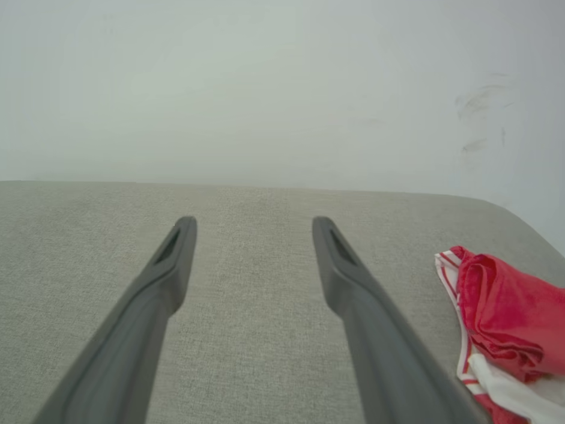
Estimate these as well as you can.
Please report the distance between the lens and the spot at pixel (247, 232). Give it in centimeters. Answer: 38.4 centimeters.
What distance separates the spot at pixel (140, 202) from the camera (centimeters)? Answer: 45.0 centimeters.
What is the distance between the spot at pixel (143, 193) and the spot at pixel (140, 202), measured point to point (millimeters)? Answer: 36 millimeters.
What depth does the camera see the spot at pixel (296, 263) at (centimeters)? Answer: 33.8 centimeters.
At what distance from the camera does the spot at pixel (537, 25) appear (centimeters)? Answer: 52.6 centimeters.
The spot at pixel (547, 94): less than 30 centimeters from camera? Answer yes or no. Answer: No.
